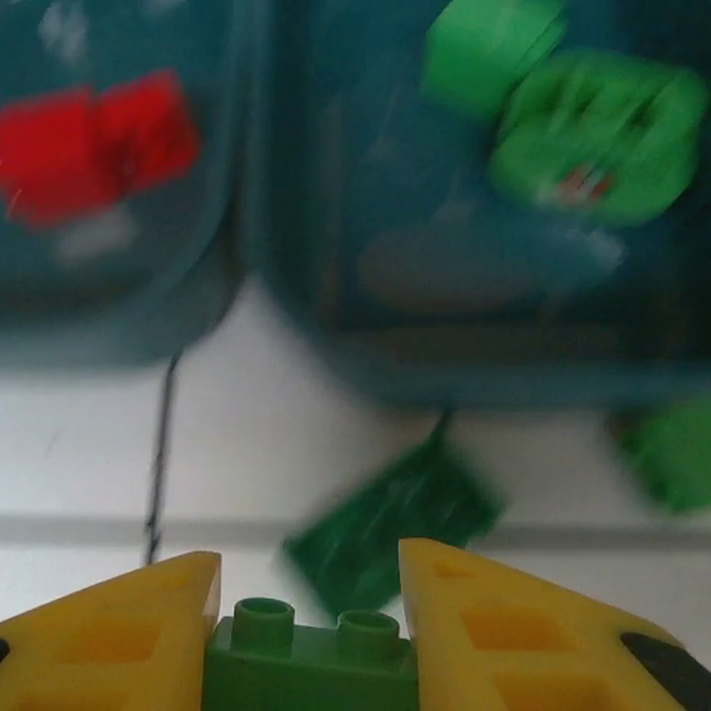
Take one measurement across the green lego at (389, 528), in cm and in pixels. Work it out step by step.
True size ~ 5.9 cm
Edges: (311, 584), (472, 470)
Size in the image = sqrt((472 - 311)**2 + (584 - 470)**2) = 197 px
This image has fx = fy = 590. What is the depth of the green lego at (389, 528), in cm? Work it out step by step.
Distance from the camera = focal length * true size / size in the image = 590 * 5.9 / 197 = 17.7 cm
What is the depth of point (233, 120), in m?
0.177
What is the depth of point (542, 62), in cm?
21.4
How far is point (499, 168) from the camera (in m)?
0.219
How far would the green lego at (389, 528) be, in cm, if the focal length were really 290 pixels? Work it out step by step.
Distance from the camera = focal length * true size / size in the image = 290 * 5.9 / 197 = 8.7 cm
